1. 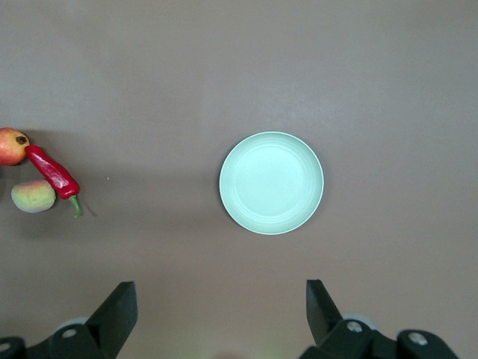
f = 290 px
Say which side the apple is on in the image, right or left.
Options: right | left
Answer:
left
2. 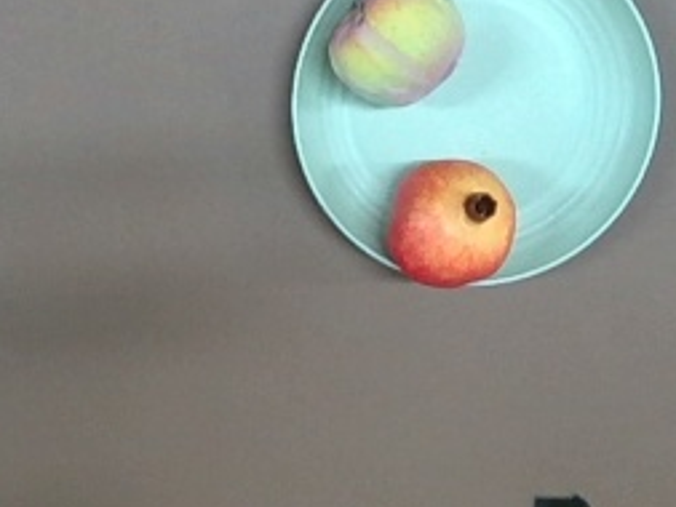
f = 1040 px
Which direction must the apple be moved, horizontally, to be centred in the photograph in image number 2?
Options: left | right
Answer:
left
